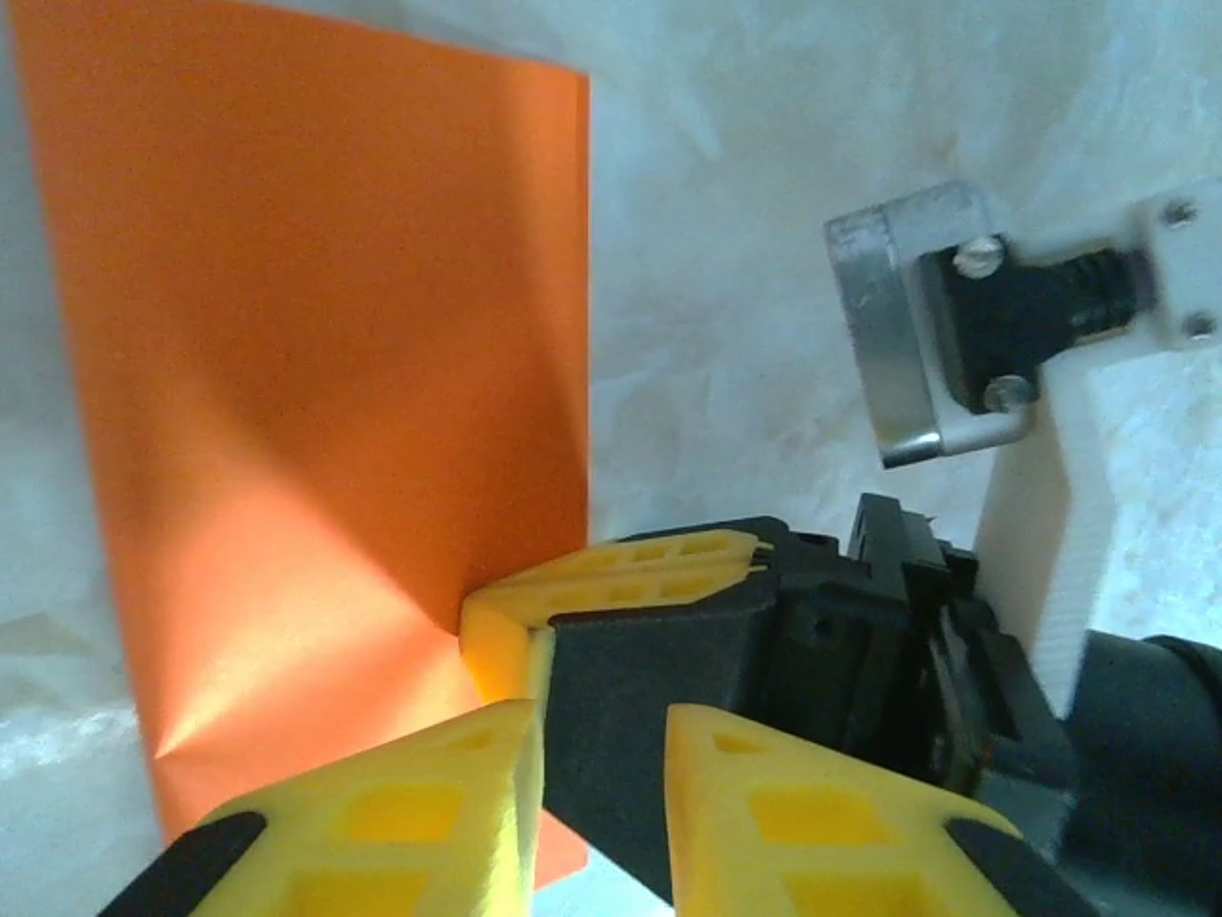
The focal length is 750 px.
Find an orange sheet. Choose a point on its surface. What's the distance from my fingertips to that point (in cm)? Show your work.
Where the fingertips would meet: at (604, 739), depth ≈ 9.4 cm
Orange sheet: at (316, 220), depth ≈ 12.7 cm
Forward = object depth − fingertip depth = 12.7 − 9.4 = 3.3 cm
Right of the fingertips ≈ -4.9 cm
Down from the fingertips ≈ -7.6 cm
Distance = √(forward² + right² + down²) = √(3.3² + (-4.9)² + (-7.6)²) = 9.6 cm
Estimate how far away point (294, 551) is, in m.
0.140
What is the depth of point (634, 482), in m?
0.179
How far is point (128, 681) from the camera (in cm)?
13.0
